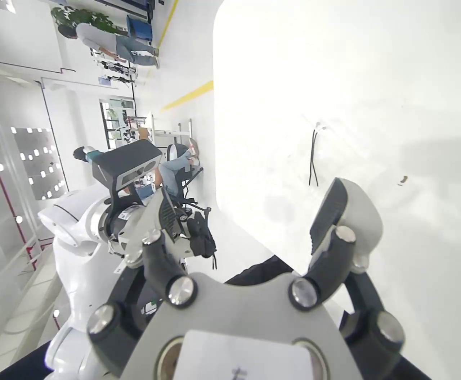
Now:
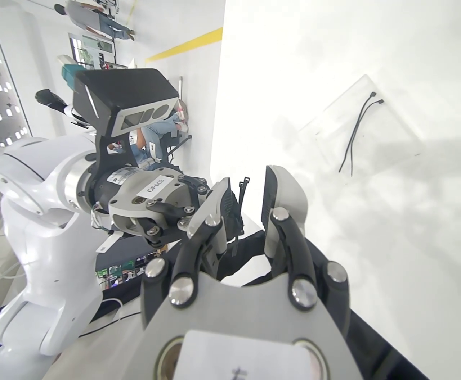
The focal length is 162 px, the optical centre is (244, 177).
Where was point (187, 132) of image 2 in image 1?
[199, 165]
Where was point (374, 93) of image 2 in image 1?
[319, 122]
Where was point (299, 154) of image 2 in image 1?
[280, 175]
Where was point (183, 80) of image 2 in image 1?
[192, 121]
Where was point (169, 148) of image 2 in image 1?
[184, 182]
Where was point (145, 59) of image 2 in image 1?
[160, 108]
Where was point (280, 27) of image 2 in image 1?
[250, 82]
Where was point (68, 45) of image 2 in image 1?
[99, 108]
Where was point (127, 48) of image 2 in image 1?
[145, 103]
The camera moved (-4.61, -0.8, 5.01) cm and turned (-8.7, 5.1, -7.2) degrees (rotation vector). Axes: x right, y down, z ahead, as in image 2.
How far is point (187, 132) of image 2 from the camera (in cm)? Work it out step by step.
In image 1: (199, 165)
Lens distortion: small
With the camera's turn undone = (199, 165) rotated by (8.7, -5.1, 7.2) degrees = (185, 132)
Disparity in x = 185 - 187 = -2 px, too small to triangulate
Depth ~ 229.0 cm
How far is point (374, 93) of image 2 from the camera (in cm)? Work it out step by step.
In image 1: (319, 122)
Lens distortion: small
With the camera's turn undone = (319, 122) rotated by (8.7, -5.1, 7.2) degrees = (314, 105)
Disparity in x = 314 - 374 = -60 px
Pixels from centre = 314 - 244 = 70 px
Depth = (focal length * move right - pixels from centre * move ahead) / disparity = (162 * (-4.61) - 70 * 5.01) / (-60) = (-746.82 - 350.7) / (-60) = -1097.52 / (-60) = 18.3 cm
